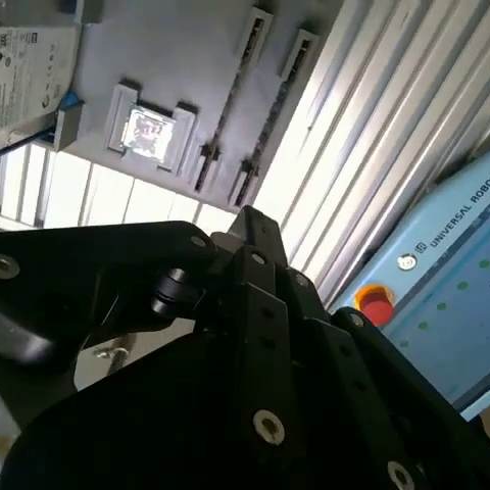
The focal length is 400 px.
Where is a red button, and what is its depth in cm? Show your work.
Location: (376, 305)
Endpoints: (368, 294), (385, 322)
Span in the image = sqrt((385 - 368)^2 + (322 - 294)^2) = 33 px
Actual span ≈ 3.0 cm
Depth = focal length * actual span / span in the image = 400 * 3.0 / 33 = 36.4 cm
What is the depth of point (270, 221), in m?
0.157
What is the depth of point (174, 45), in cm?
30.1
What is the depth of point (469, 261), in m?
0.363
